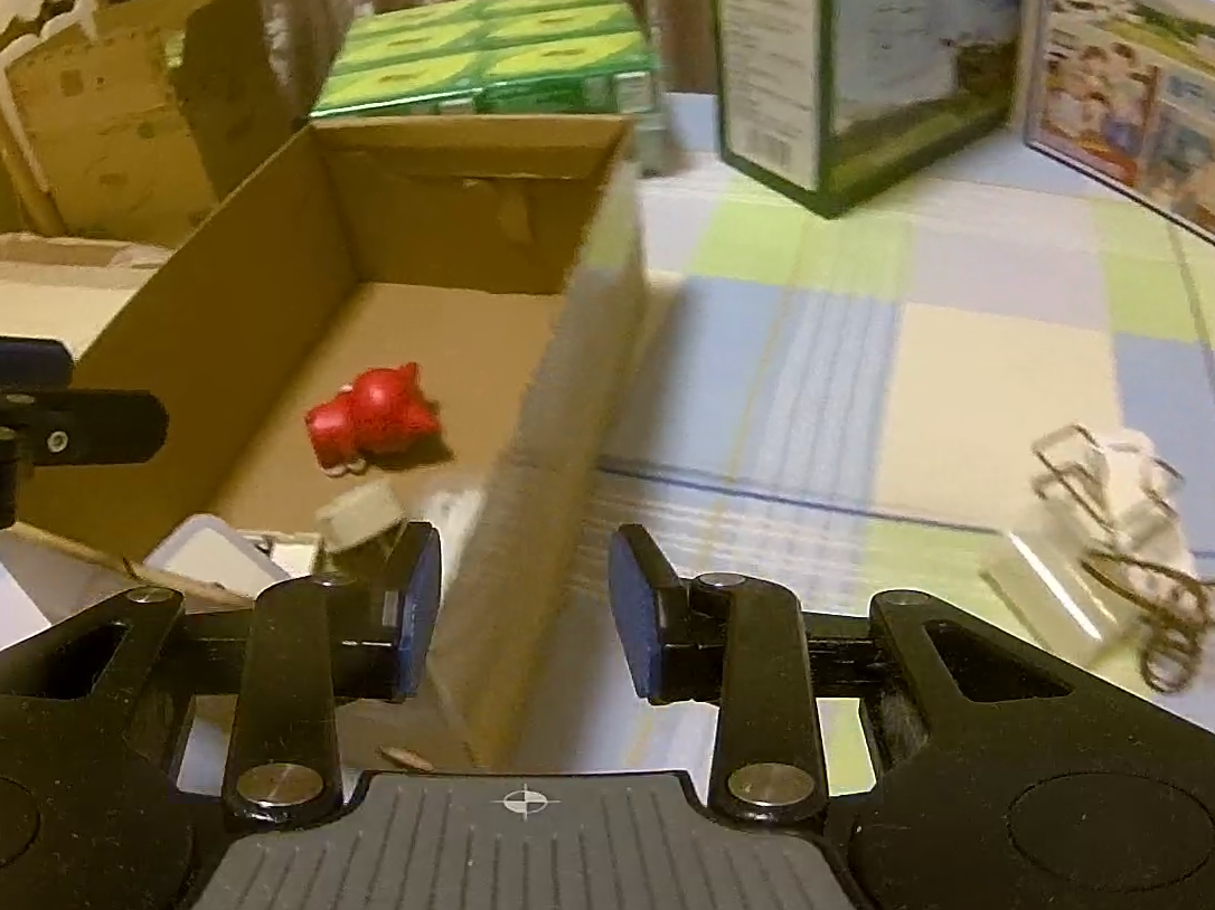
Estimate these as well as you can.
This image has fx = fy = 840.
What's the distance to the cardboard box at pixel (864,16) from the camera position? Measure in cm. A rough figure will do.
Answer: 49 cm
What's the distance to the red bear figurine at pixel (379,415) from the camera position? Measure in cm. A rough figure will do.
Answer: 43 cm
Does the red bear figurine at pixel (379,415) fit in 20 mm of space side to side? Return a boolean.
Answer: false
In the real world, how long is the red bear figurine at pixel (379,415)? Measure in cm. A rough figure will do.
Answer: 7 cm
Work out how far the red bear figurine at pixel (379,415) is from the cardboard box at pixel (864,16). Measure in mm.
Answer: 394 mm
